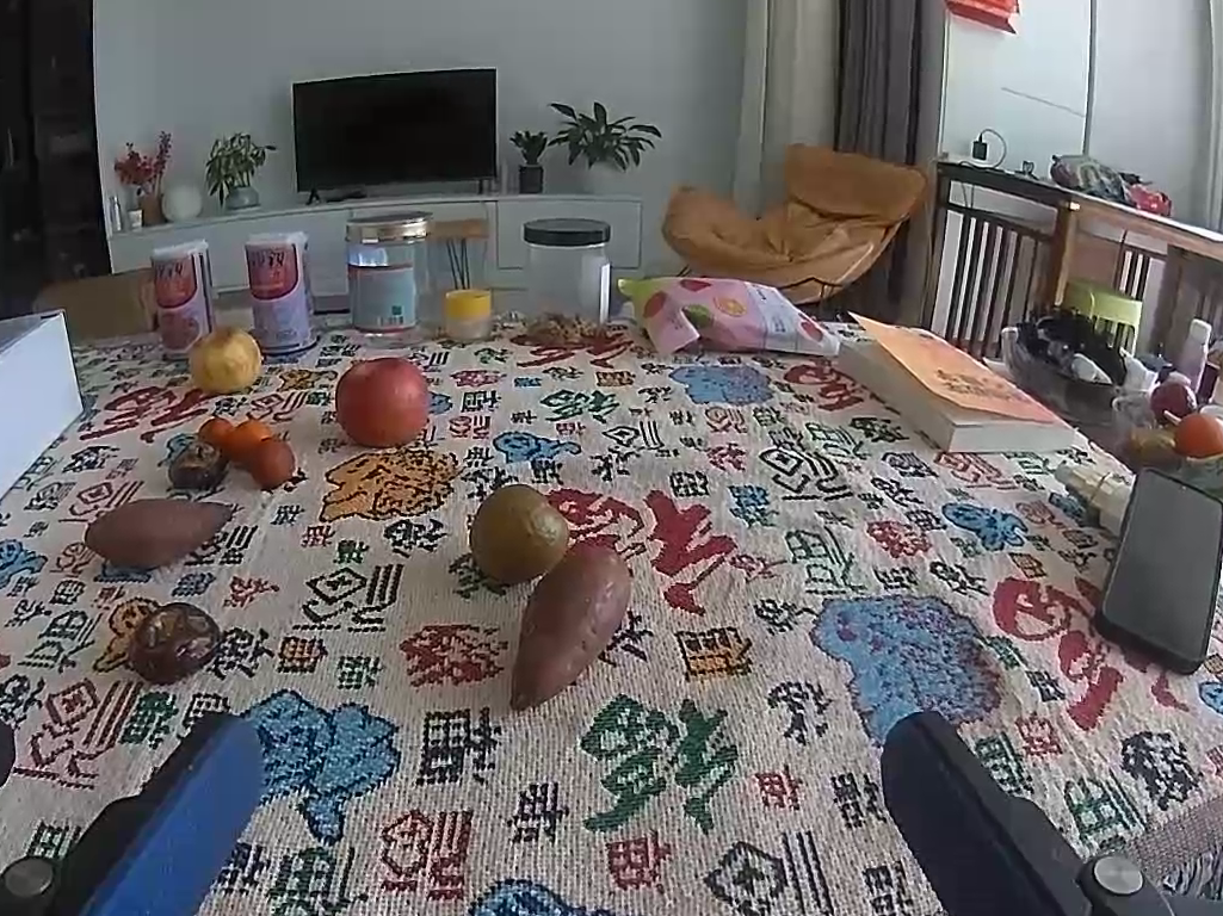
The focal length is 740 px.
Which side of the book, left or right as the camera sees it, would you poke so that it slides closer to the sweet potato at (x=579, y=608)?
(1) left
(2) right
2
Consider two statements: the book is to the right of the sweet potato, and the book is to the left of the sweet potato. Which statement fails, the first claim or the second claim?
(1) the second claim
(2) the first claim
1
Imagine walking toward the camera from a point far beyond both objects along its line of sight. Which would you reach first, the book or the sweet potato?
(1) the sweet potato
(2) the book
2
If the camera wanted to lean toward the phone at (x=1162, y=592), which way would it lean, left or right?
(1) right
(2) left
1
